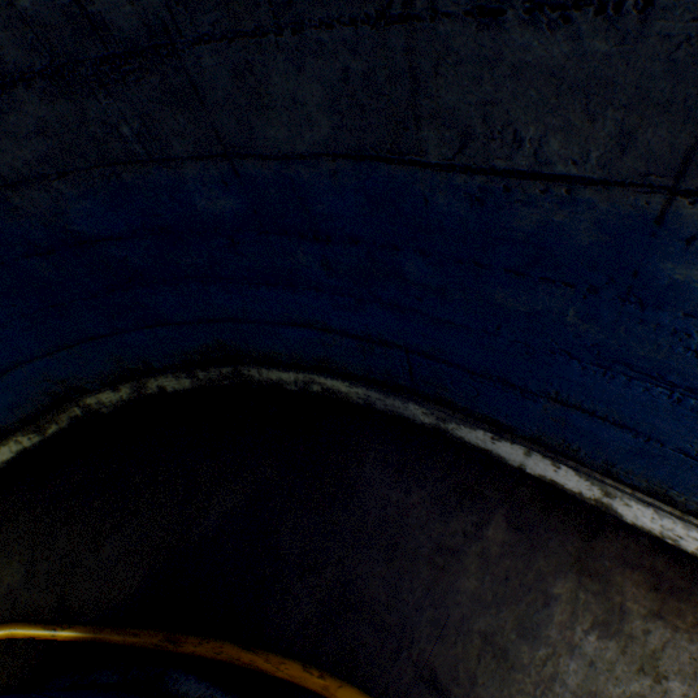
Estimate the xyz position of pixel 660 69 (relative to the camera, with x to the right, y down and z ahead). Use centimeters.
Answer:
(56, -50, 76)

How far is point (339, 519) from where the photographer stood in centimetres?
222

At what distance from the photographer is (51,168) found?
1.75 metres

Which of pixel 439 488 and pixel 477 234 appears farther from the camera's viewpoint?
pixel 439 488

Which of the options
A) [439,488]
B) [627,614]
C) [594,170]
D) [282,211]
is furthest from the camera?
[439,488]

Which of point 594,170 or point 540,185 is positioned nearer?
point 594,170

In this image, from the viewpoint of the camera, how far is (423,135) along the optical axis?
1110mm

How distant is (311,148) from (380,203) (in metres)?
0.28

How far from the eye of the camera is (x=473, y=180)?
1130 millimetres

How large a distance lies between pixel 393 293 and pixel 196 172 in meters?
0.90

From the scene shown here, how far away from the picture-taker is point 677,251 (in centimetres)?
98

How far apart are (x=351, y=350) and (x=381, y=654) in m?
1.42

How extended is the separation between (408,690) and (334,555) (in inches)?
24.7

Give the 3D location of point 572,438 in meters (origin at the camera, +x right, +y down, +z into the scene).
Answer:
(0.97, 0.39, 1.82)

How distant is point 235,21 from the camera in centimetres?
110

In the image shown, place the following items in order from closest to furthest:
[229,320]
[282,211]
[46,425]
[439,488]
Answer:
[282,211], [439,488], [229,320], [46,425]

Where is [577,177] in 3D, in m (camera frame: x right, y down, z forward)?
(0.53, -0.40, 0.98)

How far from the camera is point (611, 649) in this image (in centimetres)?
167

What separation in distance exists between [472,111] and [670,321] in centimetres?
76

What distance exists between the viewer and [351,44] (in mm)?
1026

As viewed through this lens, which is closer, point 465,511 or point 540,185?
point 540,185

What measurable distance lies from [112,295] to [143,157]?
40.6 inches

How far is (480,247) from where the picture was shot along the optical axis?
1295 mm
